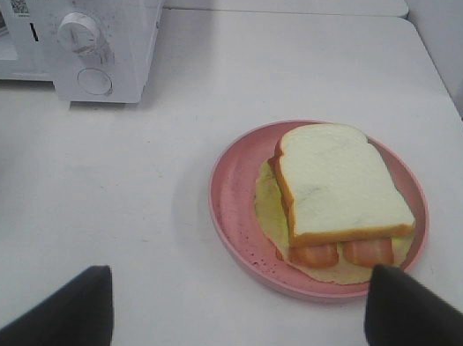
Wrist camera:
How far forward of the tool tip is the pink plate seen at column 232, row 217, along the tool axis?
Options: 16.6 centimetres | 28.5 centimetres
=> 28.5 centimetres
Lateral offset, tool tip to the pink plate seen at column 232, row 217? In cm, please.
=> Left: 0.3 centimetres.
